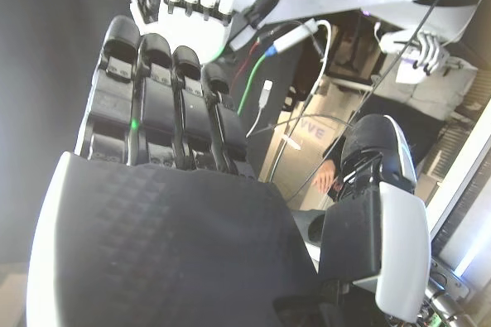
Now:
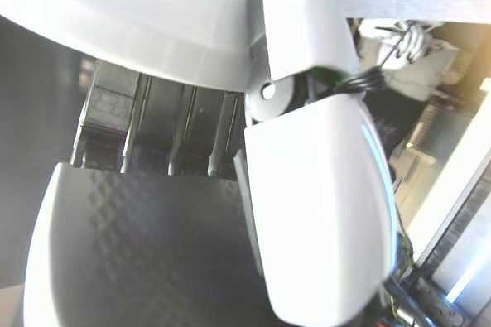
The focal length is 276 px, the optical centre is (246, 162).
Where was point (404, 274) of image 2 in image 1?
hidden
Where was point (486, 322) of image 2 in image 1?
out of view
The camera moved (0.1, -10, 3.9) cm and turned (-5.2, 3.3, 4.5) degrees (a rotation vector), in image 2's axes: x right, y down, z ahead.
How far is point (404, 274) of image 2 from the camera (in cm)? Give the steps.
In image 1: hidden, so can't triangulate
Estimated depth ~ 45.8 cm
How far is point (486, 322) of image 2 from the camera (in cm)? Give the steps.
In image 1: out of view, so can't triangulate
Estimated depth ~ 36.4 cm
